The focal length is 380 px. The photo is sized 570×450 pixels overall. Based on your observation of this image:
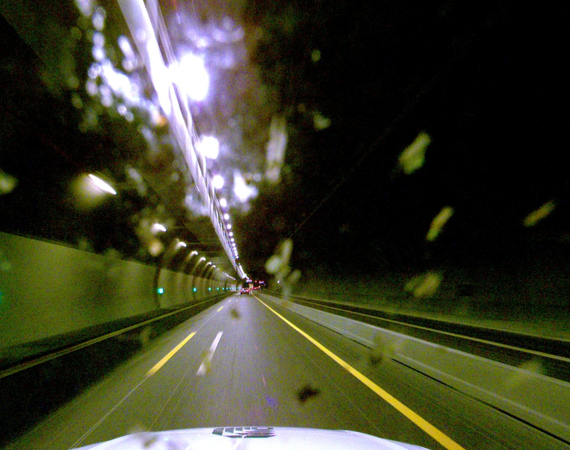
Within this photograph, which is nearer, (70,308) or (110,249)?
(70,308)

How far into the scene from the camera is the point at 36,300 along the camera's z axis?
34.5 ft

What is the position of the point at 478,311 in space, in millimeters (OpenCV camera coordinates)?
(8322, 3790, 17248)

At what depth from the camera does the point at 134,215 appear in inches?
657

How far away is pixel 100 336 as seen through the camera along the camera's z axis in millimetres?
11354

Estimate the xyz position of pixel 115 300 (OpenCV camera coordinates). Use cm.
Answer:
(-847, 361, 1739)

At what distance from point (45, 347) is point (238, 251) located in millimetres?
54782

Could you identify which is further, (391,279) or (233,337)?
(391,279)

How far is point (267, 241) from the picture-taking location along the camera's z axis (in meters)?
53.8

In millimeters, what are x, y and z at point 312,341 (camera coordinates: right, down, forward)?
(722, 3185, 10205)

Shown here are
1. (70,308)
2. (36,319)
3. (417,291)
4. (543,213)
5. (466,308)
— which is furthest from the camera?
(417,291)

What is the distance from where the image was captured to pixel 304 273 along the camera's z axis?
2458 inches

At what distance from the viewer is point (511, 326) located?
13.5 metres

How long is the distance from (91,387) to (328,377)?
388cm

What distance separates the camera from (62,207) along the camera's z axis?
36.6 ft

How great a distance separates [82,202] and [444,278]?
17530mm

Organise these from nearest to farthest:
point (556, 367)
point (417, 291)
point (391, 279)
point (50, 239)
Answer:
point (556, 367)
point (50, 239)
point (417, 291)
point (391, 279)

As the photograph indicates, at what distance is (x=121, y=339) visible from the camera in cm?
1075

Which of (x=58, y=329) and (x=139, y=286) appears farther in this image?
(x=139, y=286)

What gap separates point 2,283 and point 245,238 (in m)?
39.8

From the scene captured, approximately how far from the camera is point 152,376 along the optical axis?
19.8 ft

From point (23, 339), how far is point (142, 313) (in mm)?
12193

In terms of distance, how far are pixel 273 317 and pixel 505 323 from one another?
9724 millimetres
